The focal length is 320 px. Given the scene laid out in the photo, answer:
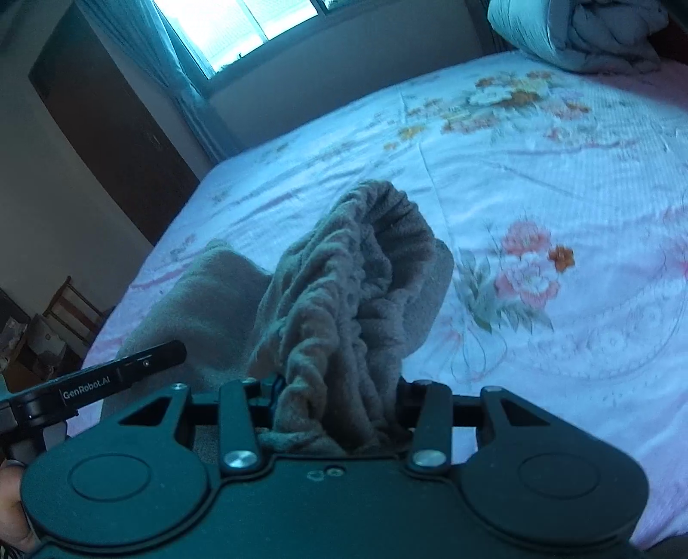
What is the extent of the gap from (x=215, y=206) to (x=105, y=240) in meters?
1.779

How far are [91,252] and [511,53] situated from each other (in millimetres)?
2830

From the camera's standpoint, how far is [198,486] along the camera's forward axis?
4.6 cm

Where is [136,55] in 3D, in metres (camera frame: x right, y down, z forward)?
(-1.152, -1.361, 1.174)

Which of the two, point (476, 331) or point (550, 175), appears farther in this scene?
point (550, 175)

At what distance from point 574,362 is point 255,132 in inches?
76.42

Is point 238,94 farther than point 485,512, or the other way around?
point 238,94

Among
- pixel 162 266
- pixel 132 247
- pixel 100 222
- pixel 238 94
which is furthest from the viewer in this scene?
pixel 132 247

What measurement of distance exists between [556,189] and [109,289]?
2.645m

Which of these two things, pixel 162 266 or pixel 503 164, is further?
pixel 162 266

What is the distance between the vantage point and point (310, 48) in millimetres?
1336

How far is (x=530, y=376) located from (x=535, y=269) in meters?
0.115

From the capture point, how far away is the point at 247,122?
166.2cm

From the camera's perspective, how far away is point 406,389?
101 mm

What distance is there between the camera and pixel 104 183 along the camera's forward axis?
198.4cm

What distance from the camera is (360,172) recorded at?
0.601m

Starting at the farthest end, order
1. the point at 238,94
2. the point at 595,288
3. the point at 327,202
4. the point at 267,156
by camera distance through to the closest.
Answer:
the point at 238,94 > the point at 267,156 > the point at 327,202 > the point at 595,288

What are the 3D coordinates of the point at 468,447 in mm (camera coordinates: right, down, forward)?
(88, 104, 184)

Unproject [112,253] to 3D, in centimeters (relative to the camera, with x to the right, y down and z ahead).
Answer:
(-178.8, -31.8, 208.1)

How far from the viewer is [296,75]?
1.448 metres

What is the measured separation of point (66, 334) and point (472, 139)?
243.7 cm

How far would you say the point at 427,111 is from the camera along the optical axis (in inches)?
27.49

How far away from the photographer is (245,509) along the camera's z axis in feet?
0.141
